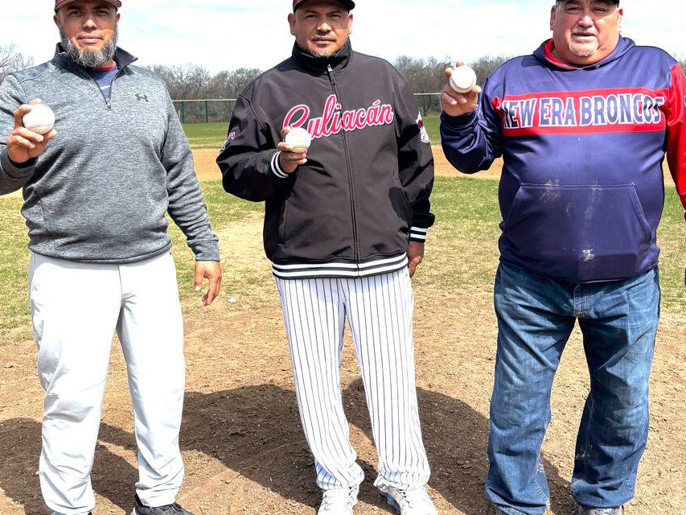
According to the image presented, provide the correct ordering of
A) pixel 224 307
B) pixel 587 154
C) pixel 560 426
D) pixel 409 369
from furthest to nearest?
pixel 224 307, pixel 560 426, pixel 409 369, pixel 587 154

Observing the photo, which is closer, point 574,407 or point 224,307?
point 574,407

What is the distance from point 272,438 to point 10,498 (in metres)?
1.21

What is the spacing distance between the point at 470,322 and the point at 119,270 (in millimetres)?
3389

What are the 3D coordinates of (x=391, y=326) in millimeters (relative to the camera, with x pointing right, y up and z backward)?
(185, -264, -2953)

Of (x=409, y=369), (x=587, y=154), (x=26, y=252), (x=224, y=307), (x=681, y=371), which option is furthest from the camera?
(x=26, y=252)

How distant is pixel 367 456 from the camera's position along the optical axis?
3610 millimetres

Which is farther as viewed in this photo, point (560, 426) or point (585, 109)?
point (560, 426)

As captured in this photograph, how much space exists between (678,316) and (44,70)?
4733mm

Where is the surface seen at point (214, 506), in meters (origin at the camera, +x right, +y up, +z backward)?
(-0.53, -1.03, -3.18)

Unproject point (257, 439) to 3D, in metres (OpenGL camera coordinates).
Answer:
(-0.42, -0.91, -3.84)

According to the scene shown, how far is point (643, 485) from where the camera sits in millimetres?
3261

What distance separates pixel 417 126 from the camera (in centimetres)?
297

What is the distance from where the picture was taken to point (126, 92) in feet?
9.13

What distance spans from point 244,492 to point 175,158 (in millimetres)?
1438

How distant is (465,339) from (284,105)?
2.84 m

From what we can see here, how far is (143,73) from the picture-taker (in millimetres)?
2956

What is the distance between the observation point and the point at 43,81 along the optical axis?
270cm

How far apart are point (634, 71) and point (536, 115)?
36 cm

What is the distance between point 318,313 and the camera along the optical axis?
9.66 feet

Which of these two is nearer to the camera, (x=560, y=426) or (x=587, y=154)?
(x=587, y=154)

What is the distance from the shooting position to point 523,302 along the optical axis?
9.05 ft

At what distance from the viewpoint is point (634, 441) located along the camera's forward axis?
281 centimetres
